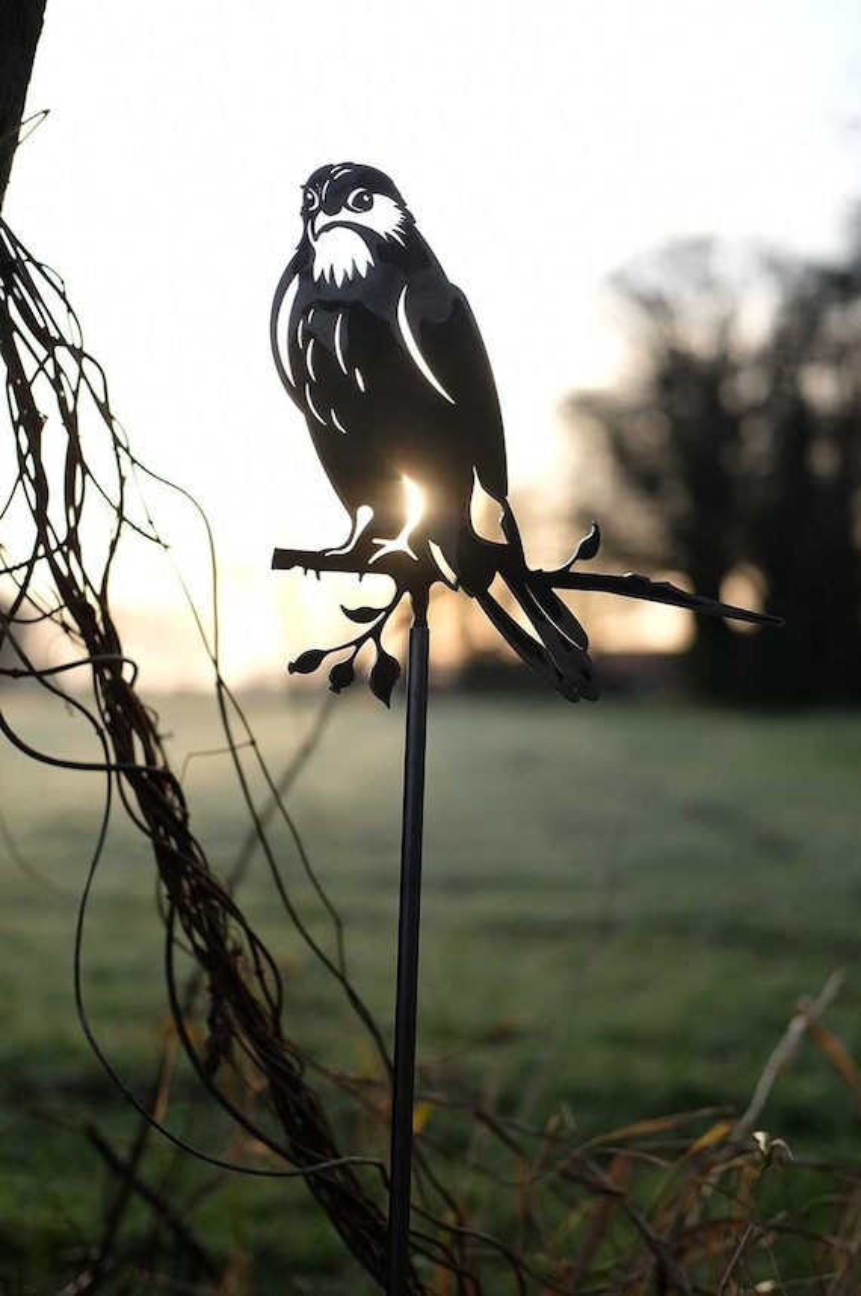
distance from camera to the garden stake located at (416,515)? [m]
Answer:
Approx. 1.094 meters.
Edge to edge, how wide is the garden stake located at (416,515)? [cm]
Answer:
Approx. 27.4 centimeters.
